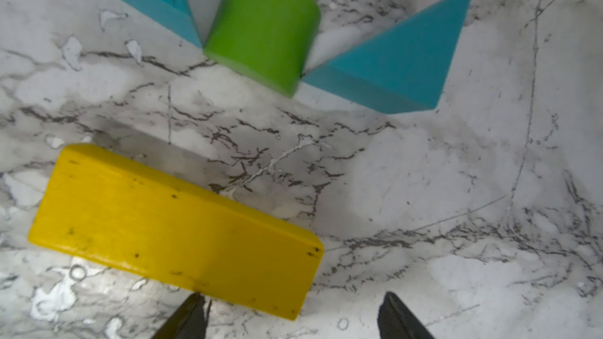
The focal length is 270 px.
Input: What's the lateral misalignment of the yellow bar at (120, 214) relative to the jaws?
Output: 5.4 cm to the left.
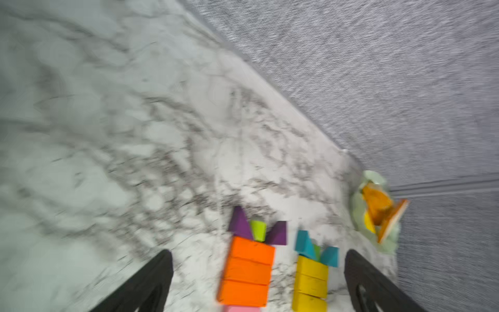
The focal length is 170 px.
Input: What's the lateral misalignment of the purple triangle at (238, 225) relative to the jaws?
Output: 2.6 cm to the left.
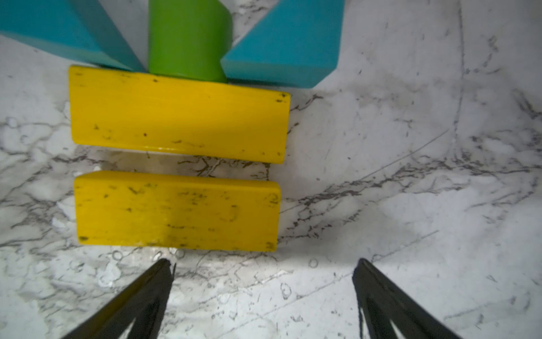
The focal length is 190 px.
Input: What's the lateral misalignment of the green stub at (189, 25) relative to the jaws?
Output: 3.0 cm to the left.
